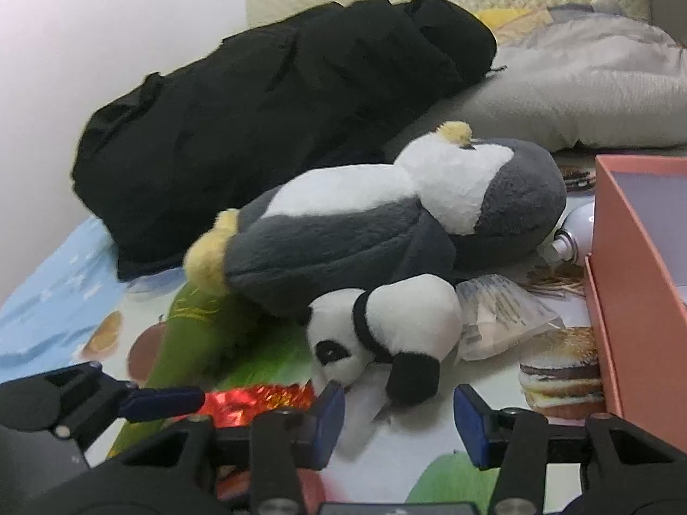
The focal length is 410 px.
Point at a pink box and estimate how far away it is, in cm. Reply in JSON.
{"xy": [658, 308], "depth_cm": 14.9}
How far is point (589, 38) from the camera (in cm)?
85.4
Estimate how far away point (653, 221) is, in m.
0.262
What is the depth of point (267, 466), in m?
0.069
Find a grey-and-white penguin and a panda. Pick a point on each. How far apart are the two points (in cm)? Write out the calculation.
Grey-and-white penguin: at (391, 227), depth ≈ 28.8 cm
Panda: at (386, 336), depth ≈ 24.1 cm
Offset across the image ≈ 7.4 cm
Depth offset = 28.8 − 24.1 = 4.7 cm
Total distance = √(offset across the image² + depth offset²) = √(7.4² + 4.7²) = 8.8 cm
